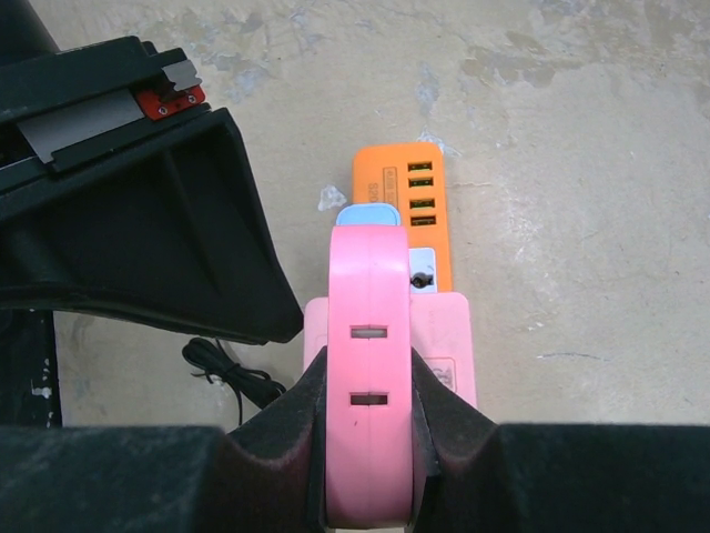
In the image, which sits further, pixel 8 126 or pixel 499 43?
pixel 499 43

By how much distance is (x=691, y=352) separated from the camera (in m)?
0.234

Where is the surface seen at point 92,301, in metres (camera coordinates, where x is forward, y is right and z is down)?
(0.124, -0.066, 0.009)

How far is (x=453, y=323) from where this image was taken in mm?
166

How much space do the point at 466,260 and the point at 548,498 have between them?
23.8 cm

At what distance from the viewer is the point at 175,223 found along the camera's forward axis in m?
0.143

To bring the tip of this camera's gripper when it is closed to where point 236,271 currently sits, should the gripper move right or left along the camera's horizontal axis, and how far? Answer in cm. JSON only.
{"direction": "left", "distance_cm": 4.3}

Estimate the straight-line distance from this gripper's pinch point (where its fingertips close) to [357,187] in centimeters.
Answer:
12.8

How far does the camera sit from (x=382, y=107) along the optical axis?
308mm

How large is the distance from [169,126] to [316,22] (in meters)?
0.249

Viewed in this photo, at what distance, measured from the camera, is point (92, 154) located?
0.116 meters

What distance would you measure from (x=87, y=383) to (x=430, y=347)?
8.32 inches

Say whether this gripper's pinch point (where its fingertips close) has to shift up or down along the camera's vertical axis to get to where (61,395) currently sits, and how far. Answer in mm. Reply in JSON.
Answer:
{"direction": "down", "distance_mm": 44}

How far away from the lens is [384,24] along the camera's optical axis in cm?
33.0

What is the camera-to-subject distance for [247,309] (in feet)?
0.527

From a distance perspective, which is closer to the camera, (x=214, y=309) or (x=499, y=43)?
(x=214, y=309)

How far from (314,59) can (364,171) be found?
0.119 meters

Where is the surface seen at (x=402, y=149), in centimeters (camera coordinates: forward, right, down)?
(25.8, 2.5, -6.3)

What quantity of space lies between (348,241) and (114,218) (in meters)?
0.071

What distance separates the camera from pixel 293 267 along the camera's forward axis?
0.280 m

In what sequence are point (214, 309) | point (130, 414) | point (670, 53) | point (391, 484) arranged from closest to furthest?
point (391, 484) < point (214, 309) < point (130, 414) < point (670, 53)

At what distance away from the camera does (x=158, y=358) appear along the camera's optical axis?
27.3 cm

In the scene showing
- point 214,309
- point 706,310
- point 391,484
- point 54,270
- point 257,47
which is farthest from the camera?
point 257,47

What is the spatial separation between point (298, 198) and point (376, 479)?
0.225 meters

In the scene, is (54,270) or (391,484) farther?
(54,270)

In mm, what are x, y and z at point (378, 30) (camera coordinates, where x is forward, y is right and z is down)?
(329, 17, -161)

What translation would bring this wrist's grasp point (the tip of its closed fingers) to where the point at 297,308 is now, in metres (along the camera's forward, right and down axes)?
(0.028, -0.025, -0.013)
